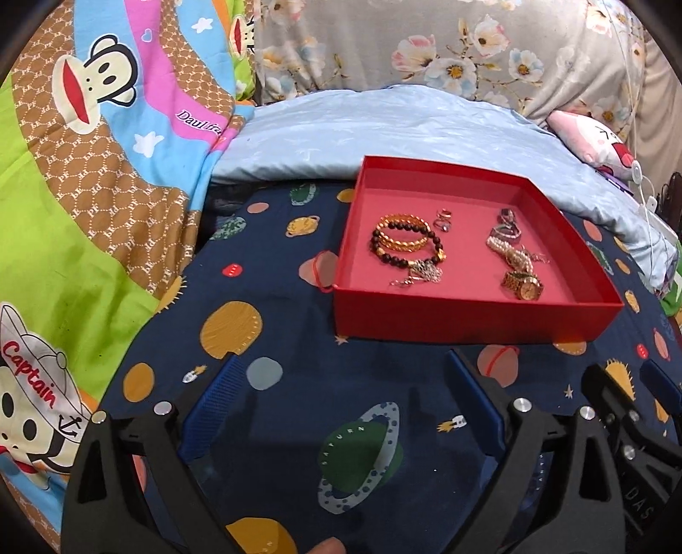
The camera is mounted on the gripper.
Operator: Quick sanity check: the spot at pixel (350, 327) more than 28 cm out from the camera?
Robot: no
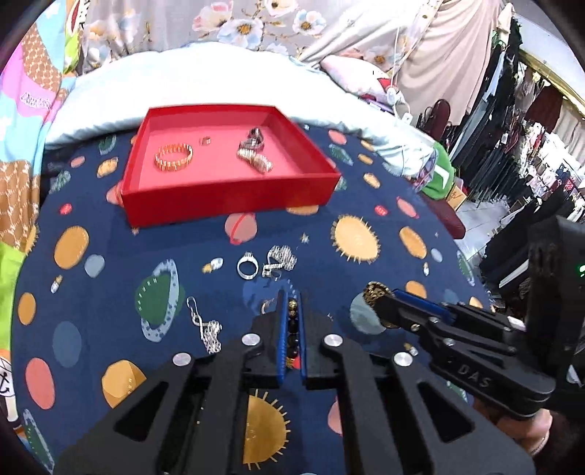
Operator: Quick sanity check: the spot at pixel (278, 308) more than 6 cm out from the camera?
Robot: yes
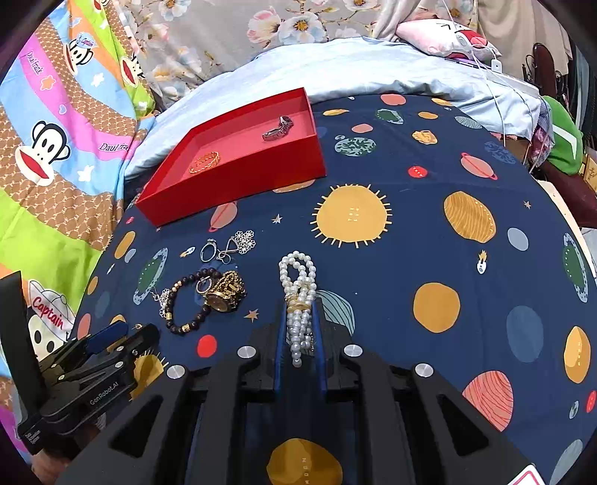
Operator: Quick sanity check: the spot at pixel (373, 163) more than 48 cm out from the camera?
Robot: no
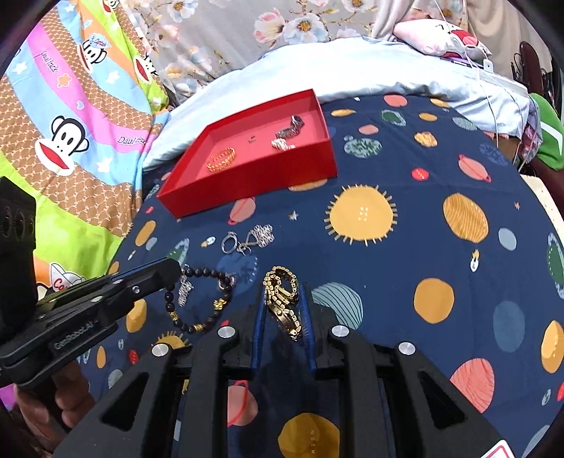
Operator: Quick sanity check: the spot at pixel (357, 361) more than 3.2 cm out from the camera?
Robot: yes
